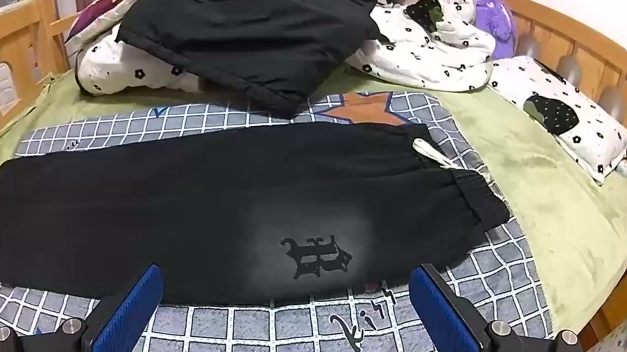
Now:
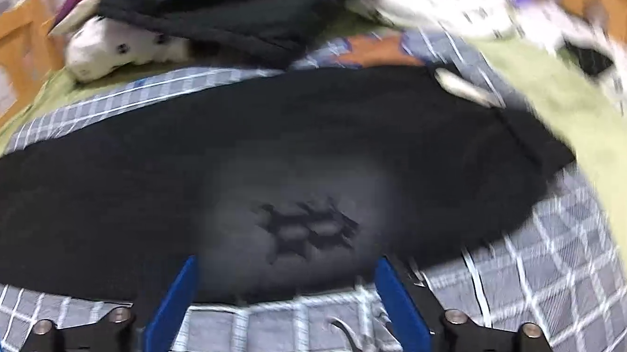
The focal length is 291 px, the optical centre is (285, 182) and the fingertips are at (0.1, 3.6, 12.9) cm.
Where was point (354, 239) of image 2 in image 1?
[347, 264]
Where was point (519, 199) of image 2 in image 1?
[459, 244]
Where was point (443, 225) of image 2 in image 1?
[404, 258]
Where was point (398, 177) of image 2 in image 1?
[376, 221]
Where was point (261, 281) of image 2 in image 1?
[287, 291]
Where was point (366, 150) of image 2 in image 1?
[353, 198]
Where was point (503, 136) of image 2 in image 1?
[455, 195]
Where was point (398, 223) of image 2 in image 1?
[374, 255]
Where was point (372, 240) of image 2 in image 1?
[358, 265]
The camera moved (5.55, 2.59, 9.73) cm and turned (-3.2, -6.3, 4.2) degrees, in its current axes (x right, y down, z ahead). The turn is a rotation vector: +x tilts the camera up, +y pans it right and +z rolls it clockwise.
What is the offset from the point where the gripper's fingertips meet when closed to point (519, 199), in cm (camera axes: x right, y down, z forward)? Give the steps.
Same point in image 1: (459, 244)
Lens distortion: too large to triangulate
Estimated depth ≈ 17.6 cm
Right of the camera ≈ 18.7 cm
Down from the camera ≈ 1.4 cm
Offset = (right, down, depth) - fingertips = (18.7, 1.4, 17.6) - (0.1, 3.6, 12.9) = (18.6, -2.2, 4.7) cm
Between the fingers? no
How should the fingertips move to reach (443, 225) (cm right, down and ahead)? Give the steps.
Same point in image 1: (404, 258)
Lens distortion: too large to triangulate
Estimated depth ≈ 18.2 cm
Right of the camera ≈ 11.2 cm
Down from the camera ≈ 3.1 cm
Offset = (right, down, depth) - fingertips = (11.2, 3.1, 18.2) - (0.1, 3.6, 12.9) = (11.1, -0.5, 5.3) cm
Between the fingers? no
